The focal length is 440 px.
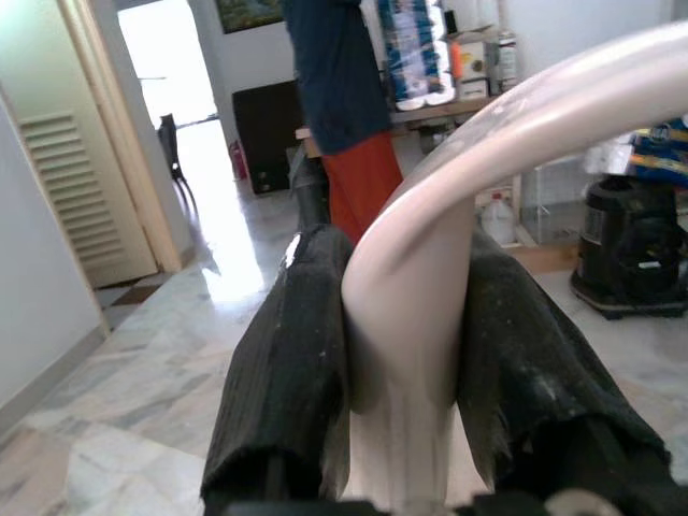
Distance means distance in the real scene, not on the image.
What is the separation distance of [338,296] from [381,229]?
0.011m

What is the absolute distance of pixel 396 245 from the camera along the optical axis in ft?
0.200

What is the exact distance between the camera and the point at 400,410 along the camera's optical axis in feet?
0.244

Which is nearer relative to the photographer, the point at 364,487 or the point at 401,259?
the point at 401,259

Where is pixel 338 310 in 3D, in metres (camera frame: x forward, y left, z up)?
(0.061, 0.000, -0.008)

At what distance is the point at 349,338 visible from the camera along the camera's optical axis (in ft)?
0.217

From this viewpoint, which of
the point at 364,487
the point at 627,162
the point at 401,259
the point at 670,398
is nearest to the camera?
the point at 401,259

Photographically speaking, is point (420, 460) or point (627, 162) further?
point (627, 162)

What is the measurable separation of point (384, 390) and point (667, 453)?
0.139ft

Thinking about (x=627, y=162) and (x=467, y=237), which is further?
(x=627, y=162)

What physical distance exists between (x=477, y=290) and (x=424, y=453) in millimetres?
34

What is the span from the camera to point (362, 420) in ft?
0.243

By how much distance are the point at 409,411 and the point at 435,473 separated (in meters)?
0.019

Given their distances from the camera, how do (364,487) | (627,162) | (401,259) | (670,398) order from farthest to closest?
(627,162) → (670,398) → (364,487) → (401,259)

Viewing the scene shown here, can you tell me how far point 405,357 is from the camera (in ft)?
0.224

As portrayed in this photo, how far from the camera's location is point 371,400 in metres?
0.072

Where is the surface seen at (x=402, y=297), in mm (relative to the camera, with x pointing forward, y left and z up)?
(66, -9, -7)

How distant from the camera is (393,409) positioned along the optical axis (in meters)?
0.074

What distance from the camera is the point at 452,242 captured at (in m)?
0.066

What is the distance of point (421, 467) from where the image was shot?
0.082 meters

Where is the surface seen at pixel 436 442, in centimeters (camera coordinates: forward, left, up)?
(7.9, -1.7, -3.4)
